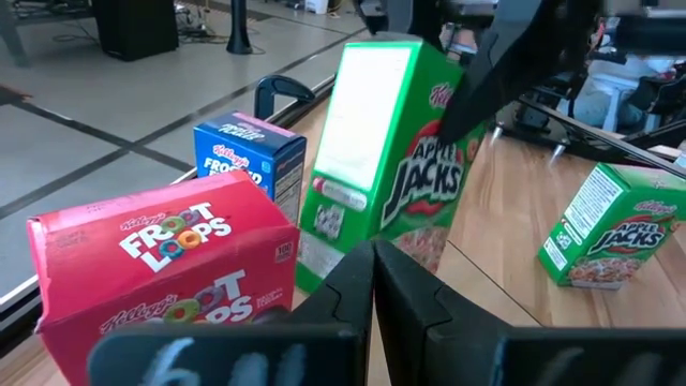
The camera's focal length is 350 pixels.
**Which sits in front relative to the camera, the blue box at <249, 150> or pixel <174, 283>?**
The nearer one is pixel <174, 283>.

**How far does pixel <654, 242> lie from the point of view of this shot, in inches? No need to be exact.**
12in.

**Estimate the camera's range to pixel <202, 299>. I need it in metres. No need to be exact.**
0.11m.

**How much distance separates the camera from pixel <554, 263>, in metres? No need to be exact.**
Pixel <554, 263> sits about 0.35m away.

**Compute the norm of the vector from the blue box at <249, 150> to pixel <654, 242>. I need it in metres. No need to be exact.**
Estimated: 0.36m.

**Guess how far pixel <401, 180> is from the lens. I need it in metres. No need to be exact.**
Estimated at 0.15m.

